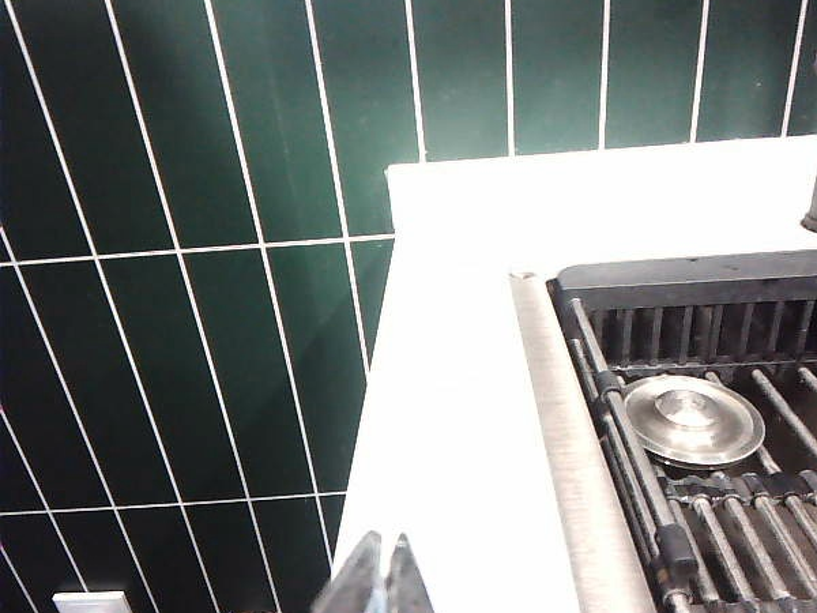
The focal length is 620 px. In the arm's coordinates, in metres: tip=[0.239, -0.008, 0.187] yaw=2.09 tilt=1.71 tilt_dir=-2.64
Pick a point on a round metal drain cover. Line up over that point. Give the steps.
Round metal drain cover: pixel (691, 417)
Going straight down, the gripper lands: below the image
Gap right in the image ≈ 0.142 m
Gap up in the image ≈ 0.247 m
Image right, in the arm's axes = (cos(yaw), sin(yaw)) = (cos(2.09), sin(2.09)) = (-0.496, 0.868)
Image up, in the arm's axes = (-sin(yaw), cos(yaw)) = (-0.868, -0.496)
Move = gap right × image right + gap up × image up = 0.142 × (-0.496, 0.868) + 0.247 × (-0.868, -0.496) = (-0.285, 0.001) m
New position = tip + move = (0.239, -0.008) + (-0.285, 0.001) = (-0.046, -0.007) m
Distance to move = √((-0.285)² + 0.001²) = 0.285 m
Lined up already (within 0.02 m)? 0.285 ≥ 0.02, so no
